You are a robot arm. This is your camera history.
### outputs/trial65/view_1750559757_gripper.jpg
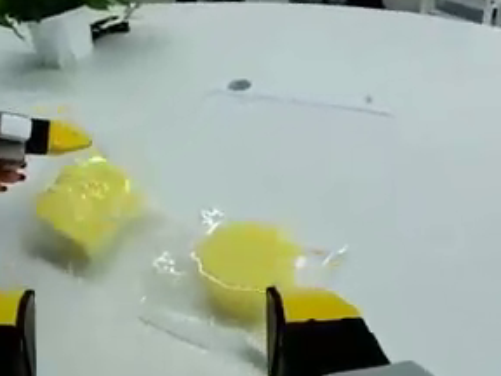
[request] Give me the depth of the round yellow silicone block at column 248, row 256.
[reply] Close to 11.1 inches.
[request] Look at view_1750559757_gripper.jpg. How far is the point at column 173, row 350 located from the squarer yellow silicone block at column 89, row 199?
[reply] It's about 6.7 inches.
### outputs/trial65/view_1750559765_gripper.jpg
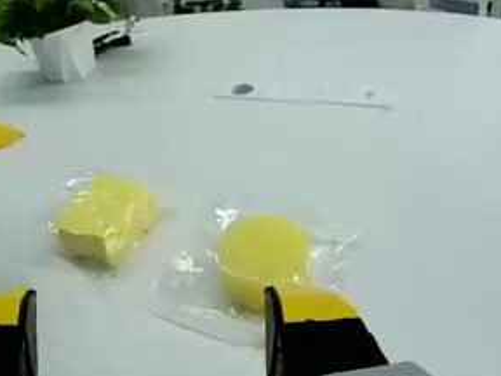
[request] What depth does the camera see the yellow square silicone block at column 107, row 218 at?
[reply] That's 12.8 inches.
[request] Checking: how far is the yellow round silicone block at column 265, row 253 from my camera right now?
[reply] About 11.2 inches.
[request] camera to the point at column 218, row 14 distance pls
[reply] The point at column 218, row 14 sits about 42.6 inches away.
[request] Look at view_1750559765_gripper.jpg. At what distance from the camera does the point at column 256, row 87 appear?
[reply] The depth is 24.0 inches.
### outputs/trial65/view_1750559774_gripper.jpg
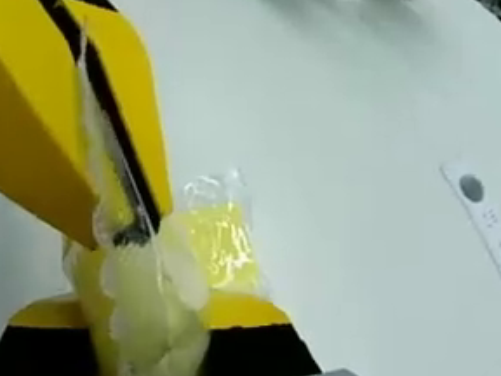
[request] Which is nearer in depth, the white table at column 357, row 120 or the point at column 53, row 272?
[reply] Going with the point at column 53, row 272.
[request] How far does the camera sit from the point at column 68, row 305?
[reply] Depth: 3.3 inches.
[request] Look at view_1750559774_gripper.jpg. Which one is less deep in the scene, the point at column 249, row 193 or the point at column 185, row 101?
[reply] the point at column 249, row 193
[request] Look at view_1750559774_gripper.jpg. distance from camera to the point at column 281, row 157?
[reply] I'd say 15.2 inches.
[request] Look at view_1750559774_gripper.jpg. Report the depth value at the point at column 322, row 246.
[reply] About 13.2 inches.
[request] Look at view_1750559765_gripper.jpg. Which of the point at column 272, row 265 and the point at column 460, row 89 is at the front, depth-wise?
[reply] The point at column 272, row 265, by the look of it.
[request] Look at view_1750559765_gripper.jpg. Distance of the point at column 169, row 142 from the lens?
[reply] Estimated at 19.6 inches.
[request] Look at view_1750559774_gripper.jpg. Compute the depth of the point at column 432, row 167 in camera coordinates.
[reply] Approximately 16.2 inches.
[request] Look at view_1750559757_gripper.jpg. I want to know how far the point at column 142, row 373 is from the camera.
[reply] Around 9.6 inches.
